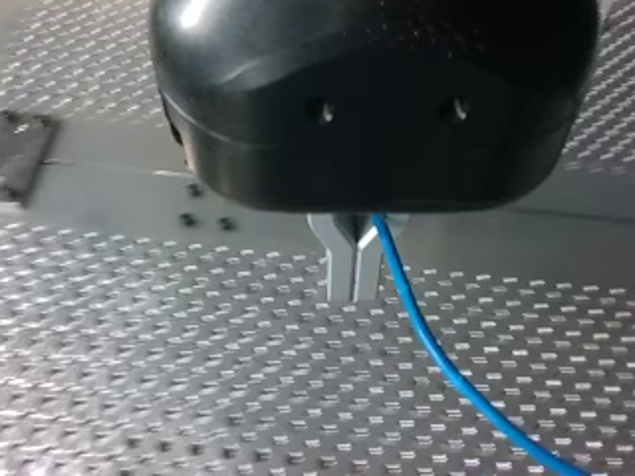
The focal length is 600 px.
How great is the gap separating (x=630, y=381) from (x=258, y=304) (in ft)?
0.860

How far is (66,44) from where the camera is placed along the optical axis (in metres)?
0.584

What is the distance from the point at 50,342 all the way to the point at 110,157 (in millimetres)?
170

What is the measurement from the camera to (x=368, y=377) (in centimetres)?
40.6

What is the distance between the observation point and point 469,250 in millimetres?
470

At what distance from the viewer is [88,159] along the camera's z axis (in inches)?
19.78

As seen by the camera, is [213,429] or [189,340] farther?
[189,340]

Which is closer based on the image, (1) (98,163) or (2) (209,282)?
(2) (209,282)

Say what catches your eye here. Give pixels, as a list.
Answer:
- blue cable (437, 348)

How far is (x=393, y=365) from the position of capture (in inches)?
16.18

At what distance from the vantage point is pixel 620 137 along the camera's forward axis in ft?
1.808

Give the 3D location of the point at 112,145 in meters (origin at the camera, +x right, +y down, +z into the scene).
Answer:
(-0.174, -0.078, 0.513)

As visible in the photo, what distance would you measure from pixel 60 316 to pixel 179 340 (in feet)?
0.281

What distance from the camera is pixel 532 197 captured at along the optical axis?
1.658 ft

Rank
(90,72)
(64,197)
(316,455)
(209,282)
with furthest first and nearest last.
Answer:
(90,72)
(64,197)
(209,282)
(316,455)

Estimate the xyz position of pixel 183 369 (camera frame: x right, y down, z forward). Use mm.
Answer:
(-90, 89, 401)

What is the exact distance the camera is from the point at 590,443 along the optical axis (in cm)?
38.8

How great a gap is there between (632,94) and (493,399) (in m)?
0.358
